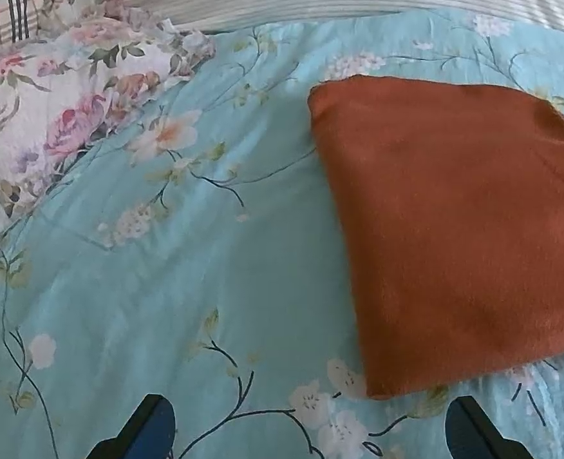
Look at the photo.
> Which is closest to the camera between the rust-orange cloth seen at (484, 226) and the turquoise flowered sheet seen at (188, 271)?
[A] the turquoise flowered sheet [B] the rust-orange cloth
B
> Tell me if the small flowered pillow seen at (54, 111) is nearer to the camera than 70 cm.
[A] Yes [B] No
A
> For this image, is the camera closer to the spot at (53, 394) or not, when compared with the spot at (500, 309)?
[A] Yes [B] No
B
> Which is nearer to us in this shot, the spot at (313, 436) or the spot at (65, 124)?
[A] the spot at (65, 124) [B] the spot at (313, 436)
B
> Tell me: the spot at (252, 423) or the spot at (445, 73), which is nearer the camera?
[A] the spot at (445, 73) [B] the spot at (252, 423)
B
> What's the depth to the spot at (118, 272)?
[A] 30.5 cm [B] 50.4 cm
A
